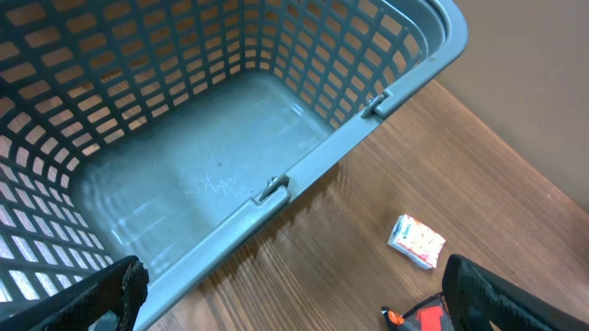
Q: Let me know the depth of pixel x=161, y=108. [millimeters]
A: 441 millimeters.
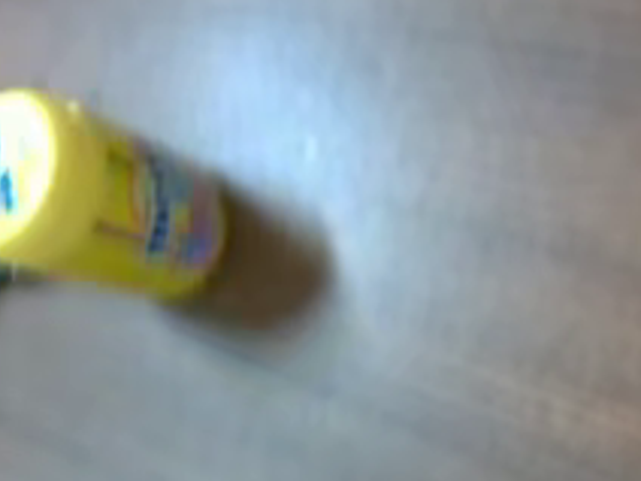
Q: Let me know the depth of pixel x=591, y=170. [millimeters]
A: 313 millimeters.
